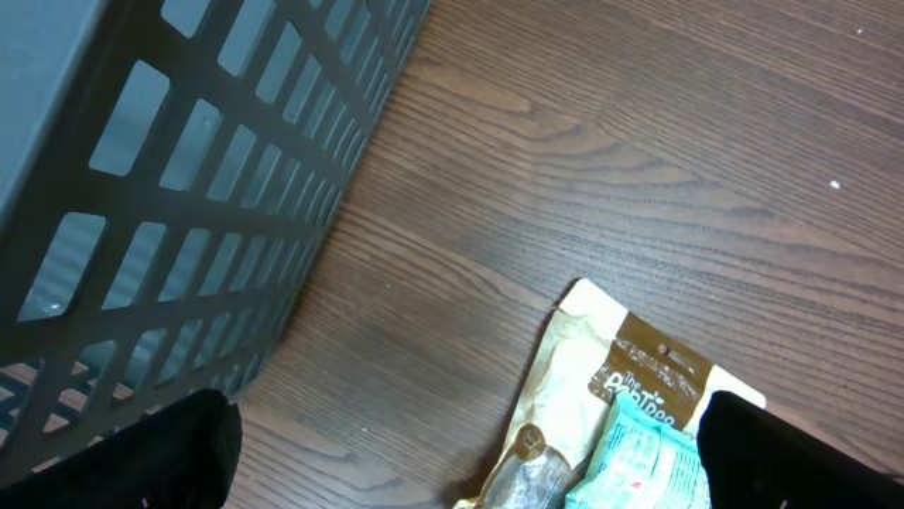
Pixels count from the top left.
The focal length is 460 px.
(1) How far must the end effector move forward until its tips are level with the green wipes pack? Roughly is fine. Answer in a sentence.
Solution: The forward distance from the fingertips along the gripper's axis to the green wipes pack is 0.12 m.
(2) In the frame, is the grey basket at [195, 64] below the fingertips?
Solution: No.
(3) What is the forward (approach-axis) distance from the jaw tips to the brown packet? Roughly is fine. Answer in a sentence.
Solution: For the fingertips to be even with the brown packet, the arm must advance 0.18 m.
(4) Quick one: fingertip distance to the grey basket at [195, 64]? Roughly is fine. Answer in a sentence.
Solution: The straight-line distance between the gripper tips and the grey basket is 0.10 m.
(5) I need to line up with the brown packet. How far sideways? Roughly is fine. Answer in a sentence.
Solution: To be in line with the brown packet, the fingertips should slide 0.10 m right.
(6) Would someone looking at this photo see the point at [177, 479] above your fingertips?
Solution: No.
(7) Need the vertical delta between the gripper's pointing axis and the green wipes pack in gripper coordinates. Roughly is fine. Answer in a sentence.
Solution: Looking through the wrist camera, the vertical separation between the gripper's forward line and the green wipes pack is 0.17 m down.
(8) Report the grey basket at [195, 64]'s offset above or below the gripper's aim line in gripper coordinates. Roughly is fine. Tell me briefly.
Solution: Move the gripper 0.07 m up.
